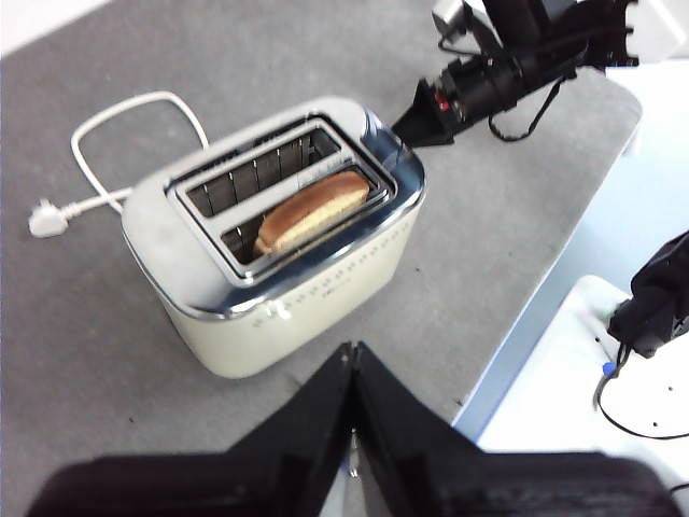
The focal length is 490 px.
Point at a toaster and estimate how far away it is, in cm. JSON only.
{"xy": [242, 309], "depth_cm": 35.3}
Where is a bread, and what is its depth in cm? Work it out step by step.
Pixel: (338, 194)
Edge pixels: (296, 194), (318, 230)
Span in pixels = √((318 − 296)² + (230 − 194)²) = 42 px
Real span ≈ 3.4 cm
Depth = focal length × real span ÷ span in pixels = 490 × 3.4 ÷ 42 = 39.7 cm
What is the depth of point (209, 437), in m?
0.475
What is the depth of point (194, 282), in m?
0.357
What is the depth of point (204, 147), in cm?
64.2
